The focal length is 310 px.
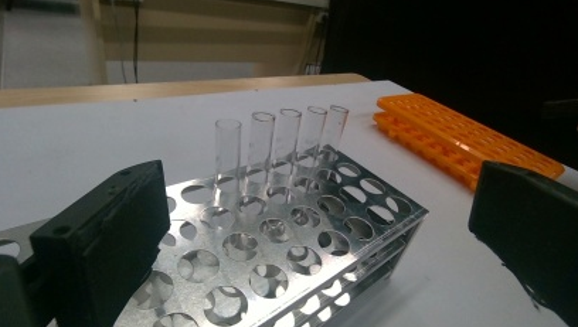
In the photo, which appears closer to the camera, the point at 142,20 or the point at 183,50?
the point at 142,20

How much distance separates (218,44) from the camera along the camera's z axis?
1.659m

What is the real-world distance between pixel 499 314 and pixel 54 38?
318.5 centimetres

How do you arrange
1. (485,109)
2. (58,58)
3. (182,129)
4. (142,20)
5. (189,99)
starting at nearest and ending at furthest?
(182,129)
(189,99)
(485,109)
(142,20)
(58,58)

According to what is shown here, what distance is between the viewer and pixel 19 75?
1.800 metres

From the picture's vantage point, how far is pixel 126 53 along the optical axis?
4.657 feet

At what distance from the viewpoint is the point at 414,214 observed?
0.703 feet

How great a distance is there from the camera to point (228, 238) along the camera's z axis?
0.533ft

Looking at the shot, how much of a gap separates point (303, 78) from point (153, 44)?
3.564 ft

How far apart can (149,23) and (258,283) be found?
1.577m

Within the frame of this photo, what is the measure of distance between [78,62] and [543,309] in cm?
264.7

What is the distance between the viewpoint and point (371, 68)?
1501 millimetres

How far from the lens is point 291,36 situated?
187.0 centimetres

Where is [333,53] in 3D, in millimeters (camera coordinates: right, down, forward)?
(232, -576, 1607)

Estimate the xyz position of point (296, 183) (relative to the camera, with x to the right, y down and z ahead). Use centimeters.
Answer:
(0.5, 1.4, 21.3)

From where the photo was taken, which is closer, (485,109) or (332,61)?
(485,109)

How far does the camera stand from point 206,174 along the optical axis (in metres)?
0.319
